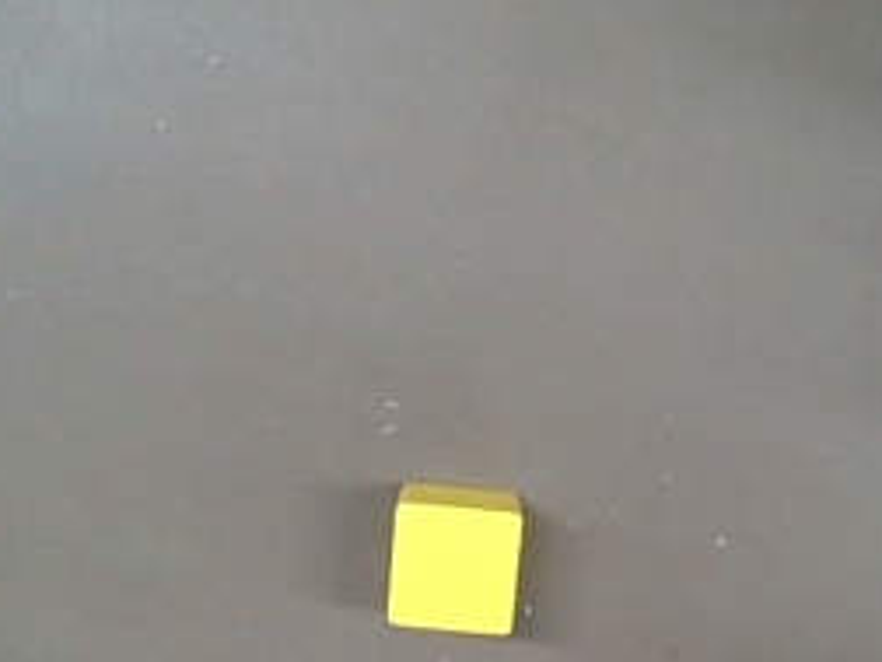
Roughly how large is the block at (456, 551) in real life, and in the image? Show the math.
Physical size ≈ 5.7 cm
Edges: (449, 630), (462, 487)
Size in the image = √((462 − 449)² + (630 − 487)²) = 144 px
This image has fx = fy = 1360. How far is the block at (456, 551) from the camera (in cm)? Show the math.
Depth = focal length × physical size ÷ size in the image = 1360 × 5.7 ÷ 144 = 53.8 cm
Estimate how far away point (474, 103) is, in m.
0.561
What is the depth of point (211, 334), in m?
0.576
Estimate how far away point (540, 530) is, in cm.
58.2
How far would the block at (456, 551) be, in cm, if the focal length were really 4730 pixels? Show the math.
Depth = focal length × physical size ÷ size in the image = 4730 × 5.7 ÷ 144 = 187.2 cm
